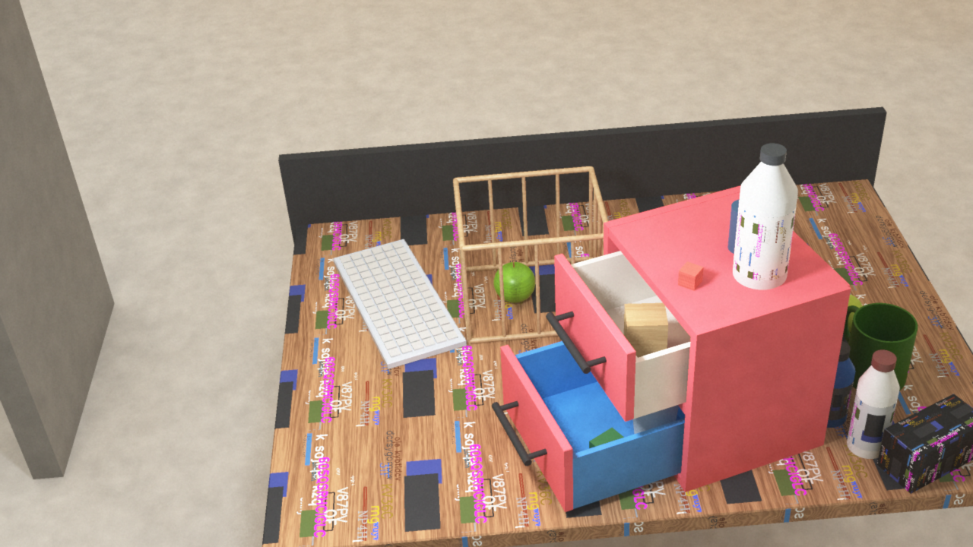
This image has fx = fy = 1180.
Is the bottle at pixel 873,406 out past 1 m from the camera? yes
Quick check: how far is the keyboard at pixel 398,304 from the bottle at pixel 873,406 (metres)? 0.76 m
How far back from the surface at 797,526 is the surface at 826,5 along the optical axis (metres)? 1.82 m
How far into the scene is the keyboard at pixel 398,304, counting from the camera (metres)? 1.92 m
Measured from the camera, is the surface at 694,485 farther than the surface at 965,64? no
